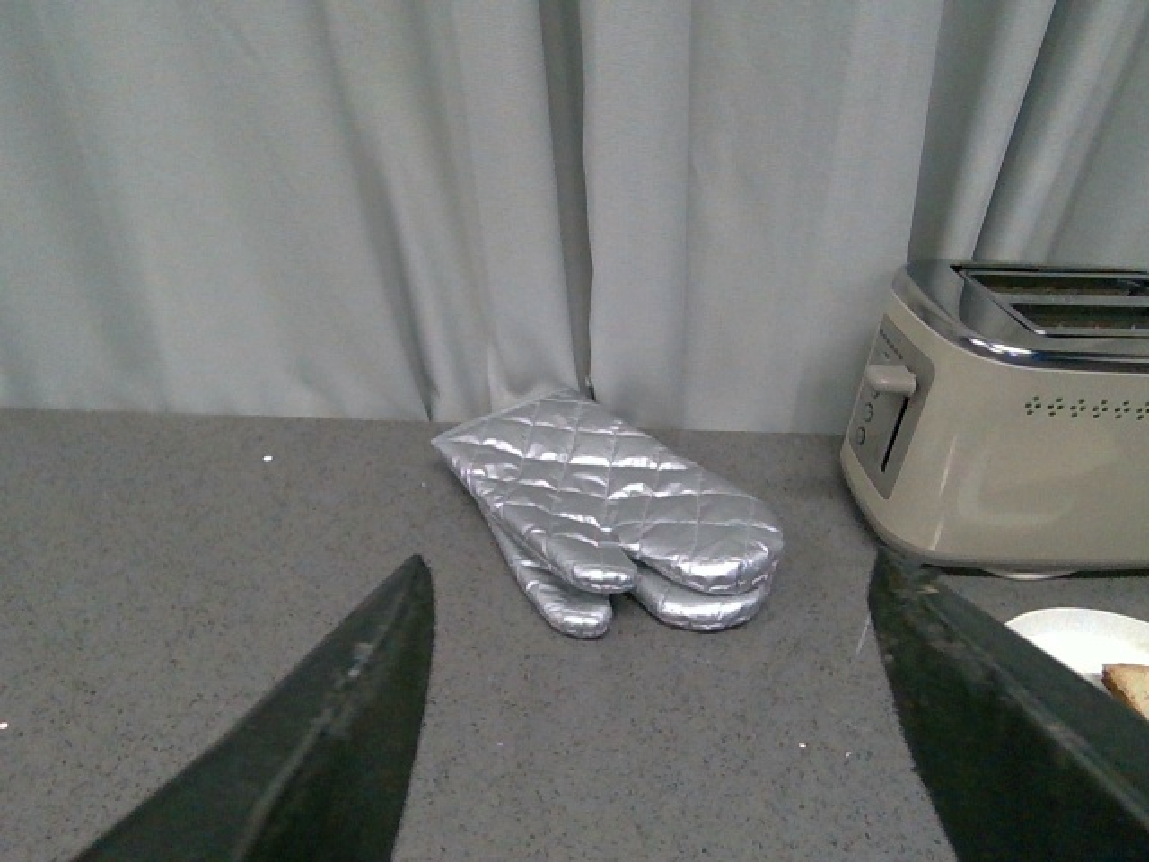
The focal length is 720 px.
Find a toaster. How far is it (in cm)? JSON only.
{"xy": [995, 448], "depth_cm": 45.9}
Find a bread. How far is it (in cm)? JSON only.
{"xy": [1126, 681], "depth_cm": 43.0}
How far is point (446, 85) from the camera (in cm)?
53.3
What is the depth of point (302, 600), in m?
0.488
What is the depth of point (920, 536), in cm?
51.1
